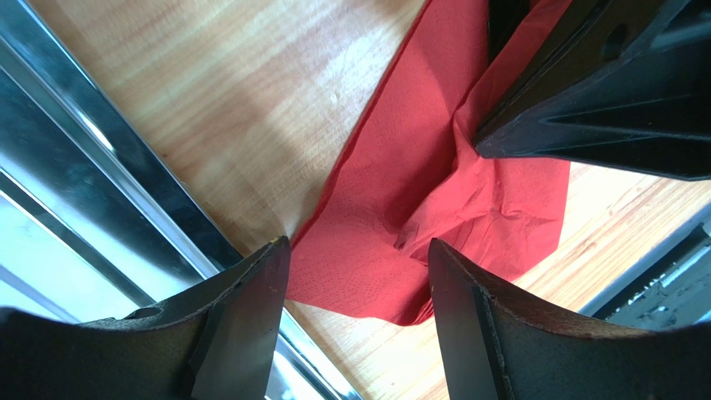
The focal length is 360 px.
Looking through the camera, point (x=0, y=229) is about 11.5 centimeters away.
Along the camera's viewing axis, point (x=132, y=259) is 13.4 centimeters out.
Point (x=585, y=223) and point (x=133, y=71) are 25.2 centimeters apart.
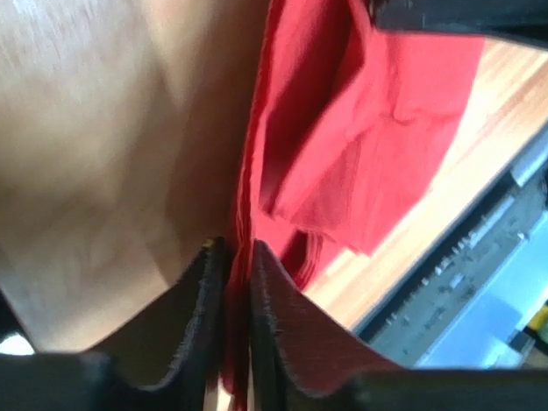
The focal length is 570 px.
Looking through the camera, point (x=387, y=122) is about 17.4 centimeters away.
Along the camera's viewing axis, point (x=405, y=223) is 27.2 centimeters out.
Point (x=405, y=223) and point (x=270, y=182) are 14.1 centimeters apart.
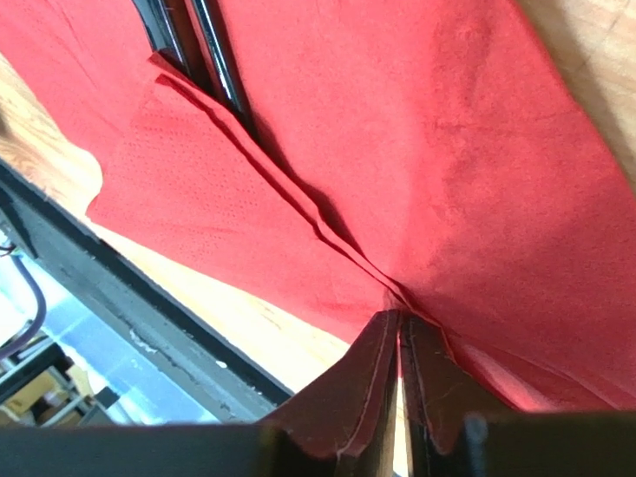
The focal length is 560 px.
Looking through the camera, point (x=147, y=105) is about 15.9 centimeters away.
Along the camera's viewing axis, point (x=28, y=242) is 45.6 centimeters out.
Point (x=147, y=105) and point (x=440, y=120) are 9.3 centimeters apart.
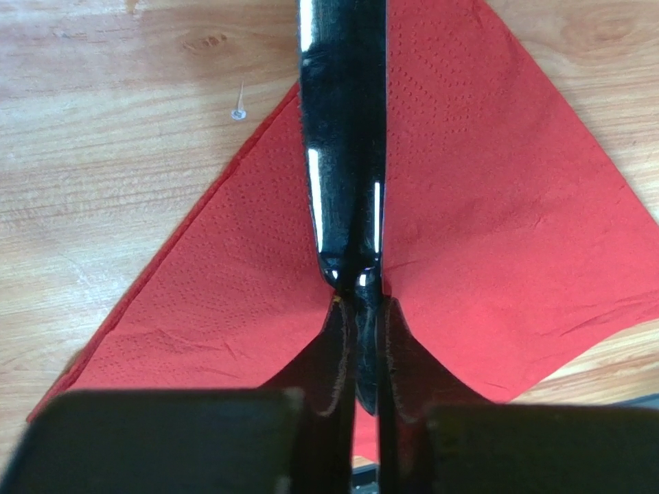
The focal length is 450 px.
Looking through the camera, point (x=463, y=311) is about 16.7 centimeters away.
Along the camera's viewing axis, point (x=508, y=387) is 22.3 centimeters out.
Point (x=293, y=353) and point (x=508, y=387) are 12.4 centimeters apart.
